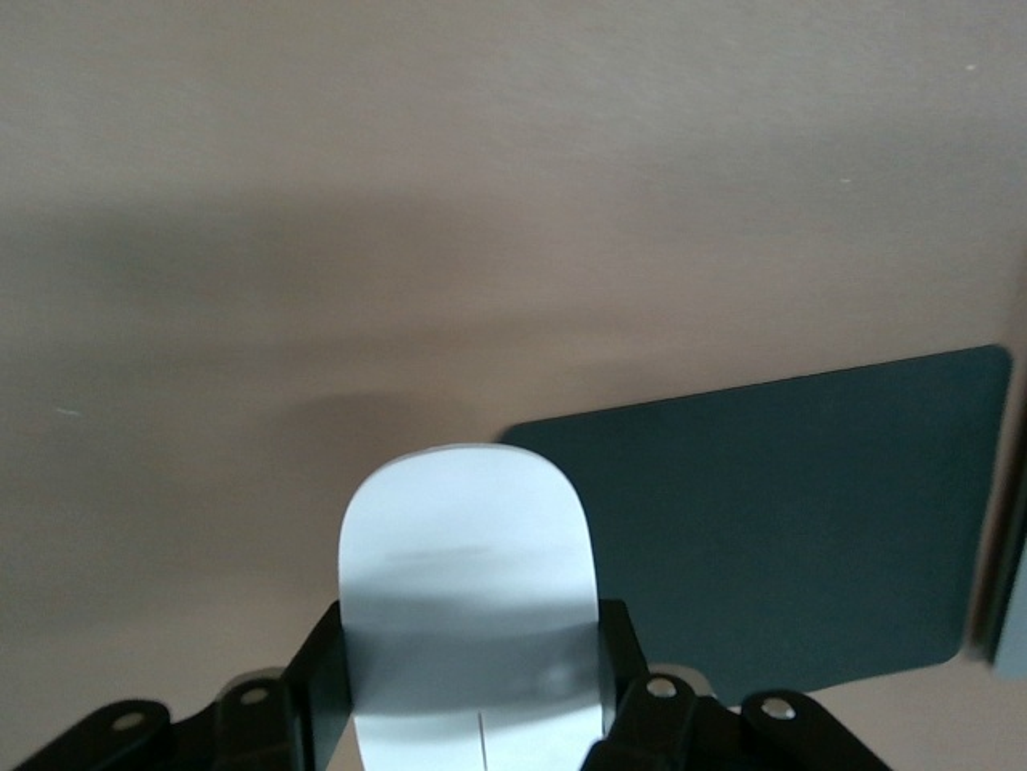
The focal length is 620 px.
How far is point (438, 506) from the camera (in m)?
0.145
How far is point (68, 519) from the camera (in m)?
0.219
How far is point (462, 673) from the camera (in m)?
0.150
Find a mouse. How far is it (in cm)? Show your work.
Pixel: (466, 564)
Endpoints: (342, 628), (597, 598)
Size in pixels = sqrt((597 - 342)**2 + (628 - 598)**2) = 257 px
True size ~ 6.1 cm
Distance from the camera = focal length * true size / size in pixels = 620 * 6.1 / 257 = 14.7 cm
